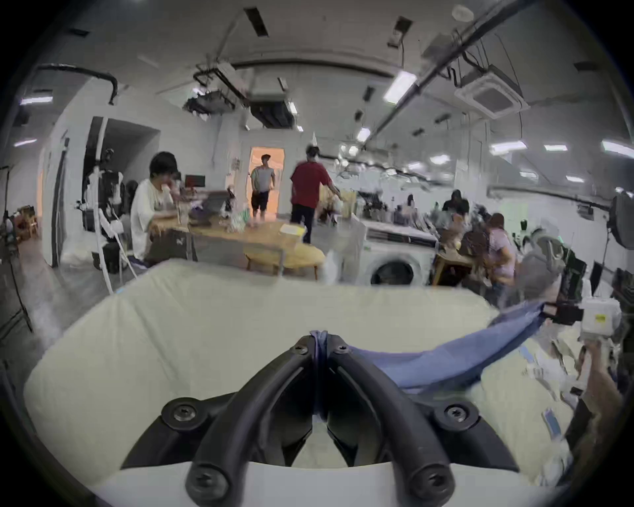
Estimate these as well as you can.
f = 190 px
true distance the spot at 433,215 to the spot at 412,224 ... 0.98 m
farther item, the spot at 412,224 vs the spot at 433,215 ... The spot at 433,215
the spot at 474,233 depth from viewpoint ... 1.21 m
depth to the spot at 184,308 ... 0.54 m
